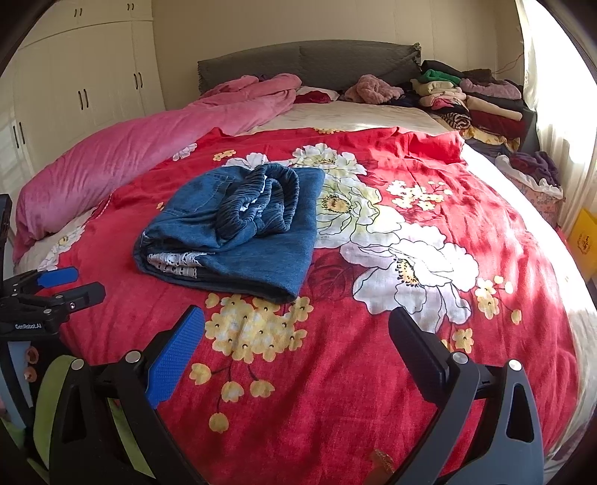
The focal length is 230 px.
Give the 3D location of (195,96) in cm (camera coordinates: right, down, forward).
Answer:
(-119.2, -175.4, 209.6)

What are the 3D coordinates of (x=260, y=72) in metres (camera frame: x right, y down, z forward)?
(-0.340, -1.627, 1.694)

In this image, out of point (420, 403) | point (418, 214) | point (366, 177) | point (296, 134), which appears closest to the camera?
point (420, 403)

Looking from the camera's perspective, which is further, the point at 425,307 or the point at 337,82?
the point at 337,82

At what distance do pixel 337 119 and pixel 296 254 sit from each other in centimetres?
88.5

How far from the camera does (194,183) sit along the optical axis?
0.28m

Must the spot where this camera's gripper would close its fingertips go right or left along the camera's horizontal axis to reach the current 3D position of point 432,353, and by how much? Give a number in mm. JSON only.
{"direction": "right", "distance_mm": 49}

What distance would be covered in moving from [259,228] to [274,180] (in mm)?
71

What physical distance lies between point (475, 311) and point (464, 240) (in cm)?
9.5

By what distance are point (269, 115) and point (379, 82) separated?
106.4cm

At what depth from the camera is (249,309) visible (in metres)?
0.19

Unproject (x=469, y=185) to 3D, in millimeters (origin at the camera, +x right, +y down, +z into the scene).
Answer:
(302, -105, 307)

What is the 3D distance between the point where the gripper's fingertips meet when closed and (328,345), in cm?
5.4

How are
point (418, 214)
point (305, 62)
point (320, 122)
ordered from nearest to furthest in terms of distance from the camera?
point (418, 214) < point (320, 122) < point (305, 62)

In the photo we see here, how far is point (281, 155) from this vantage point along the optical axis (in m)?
0.45

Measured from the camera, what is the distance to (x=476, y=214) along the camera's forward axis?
0.798 ft

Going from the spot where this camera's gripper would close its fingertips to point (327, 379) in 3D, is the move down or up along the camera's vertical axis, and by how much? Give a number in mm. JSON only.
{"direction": "down", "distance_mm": 57}

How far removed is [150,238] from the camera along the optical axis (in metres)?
0.19

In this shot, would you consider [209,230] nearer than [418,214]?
Yes

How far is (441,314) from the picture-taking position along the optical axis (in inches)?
6.41

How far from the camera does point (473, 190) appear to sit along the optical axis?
29.3 centimetres

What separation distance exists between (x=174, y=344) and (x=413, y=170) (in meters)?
0.45

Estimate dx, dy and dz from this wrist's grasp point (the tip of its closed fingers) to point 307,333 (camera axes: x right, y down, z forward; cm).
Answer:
(0.8, 3.3, 4.1)

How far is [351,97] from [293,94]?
1.546ft

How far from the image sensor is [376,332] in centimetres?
16.2

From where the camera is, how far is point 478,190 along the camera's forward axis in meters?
0.29
